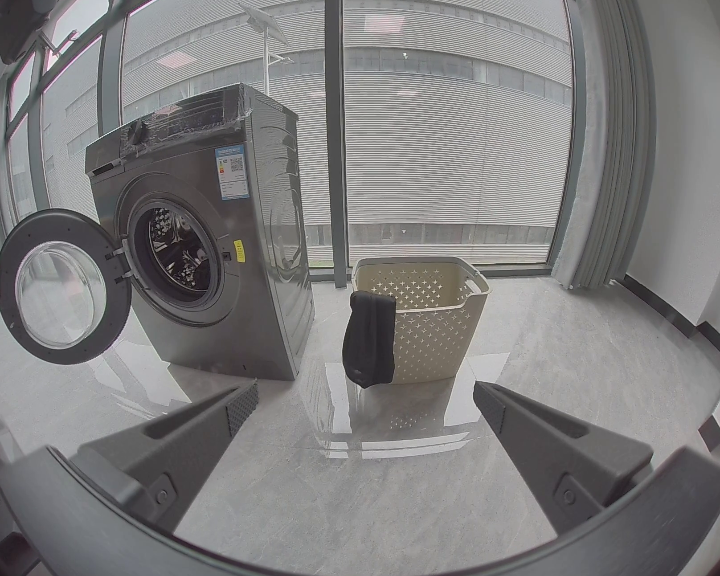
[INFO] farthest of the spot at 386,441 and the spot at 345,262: the spot at 345,262
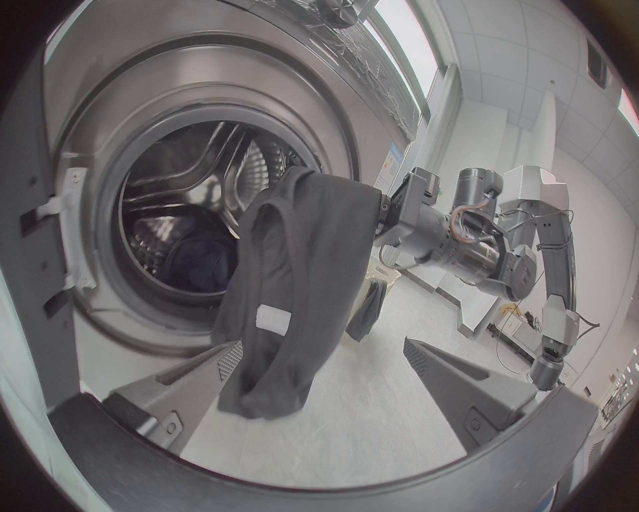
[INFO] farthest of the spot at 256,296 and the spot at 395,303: the spot at 395,303
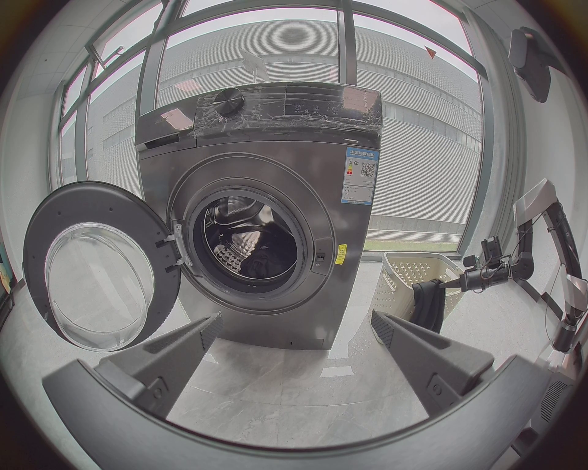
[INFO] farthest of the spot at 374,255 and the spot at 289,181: the spot at 374,255
